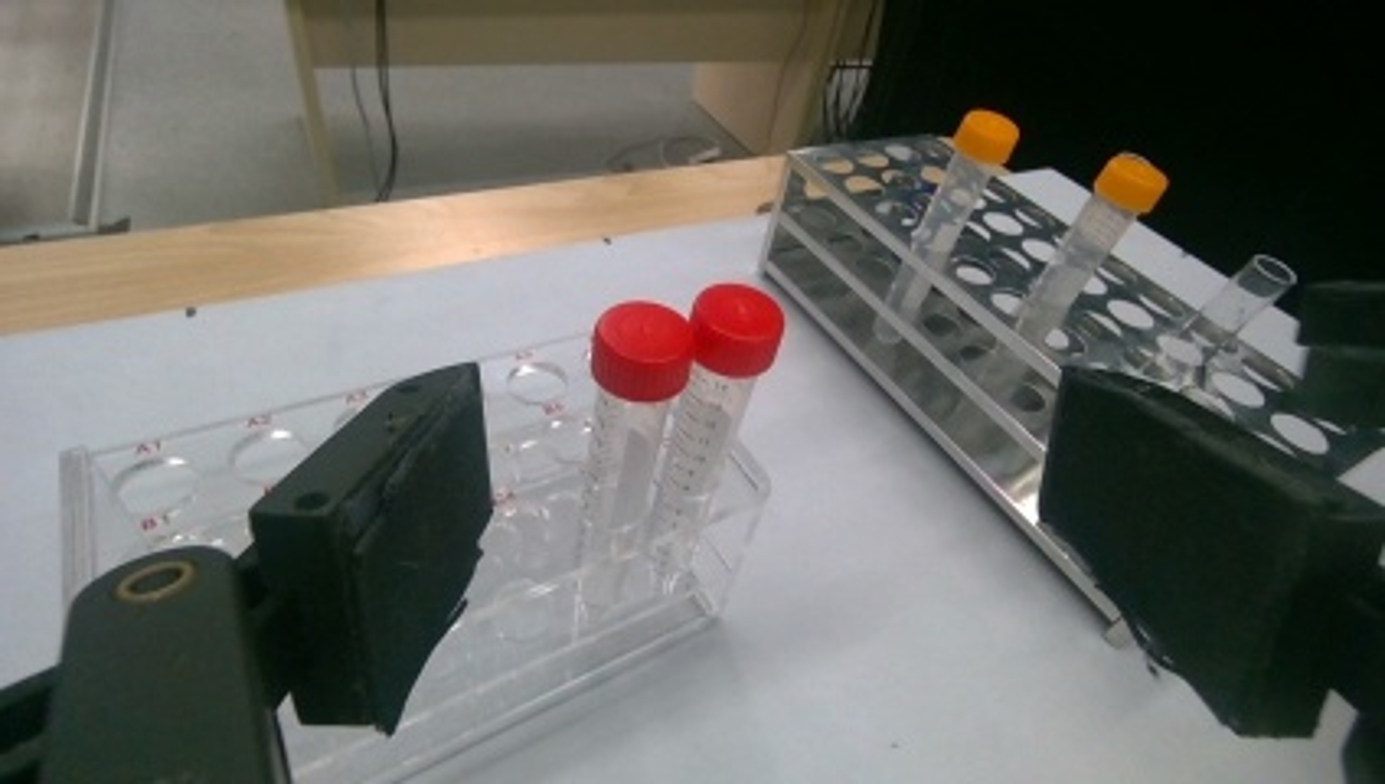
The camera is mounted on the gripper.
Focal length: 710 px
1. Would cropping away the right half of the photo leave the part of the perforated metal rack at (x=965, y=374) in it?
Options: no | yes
no
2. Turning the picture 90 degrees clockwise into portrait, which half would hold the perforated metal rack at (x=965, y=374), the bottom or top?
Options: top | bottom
bottom
